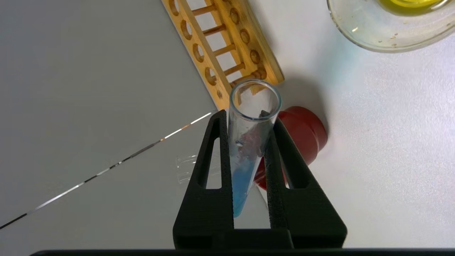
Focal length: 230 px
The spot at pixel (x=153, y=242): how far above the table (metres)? 0.246
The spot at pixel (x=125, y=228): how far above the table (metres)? 0.272
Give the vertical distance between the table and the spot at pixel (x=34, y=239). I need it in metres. 0.378
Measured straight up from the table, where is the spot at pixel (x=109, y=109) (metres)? 0.196
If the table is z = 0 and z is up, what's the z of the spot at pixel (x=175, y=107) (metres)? 0.088
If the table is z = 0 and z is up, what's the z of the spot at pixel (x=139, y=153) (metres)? 0.189
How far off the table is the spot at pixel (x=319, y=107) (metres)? 0.000
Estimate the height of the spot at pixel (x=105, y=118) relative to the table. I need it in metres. 0.208
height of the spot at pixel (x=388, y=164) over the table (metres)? 0.000
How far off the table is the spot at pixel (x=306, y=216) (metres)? 0.178
